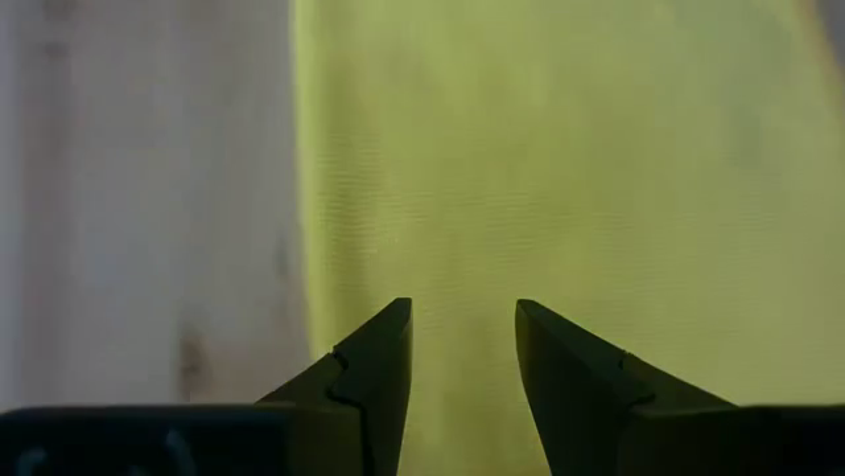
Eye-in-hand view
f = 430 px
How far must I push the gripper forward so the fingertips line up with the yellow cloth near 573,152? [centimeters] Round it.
6 cm

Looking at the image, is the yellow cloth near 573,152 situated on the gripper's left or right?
right

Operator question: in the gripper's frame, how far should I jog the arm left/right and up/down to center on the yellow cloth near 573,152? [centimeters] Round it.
4 cm to the right, then 3 cm up

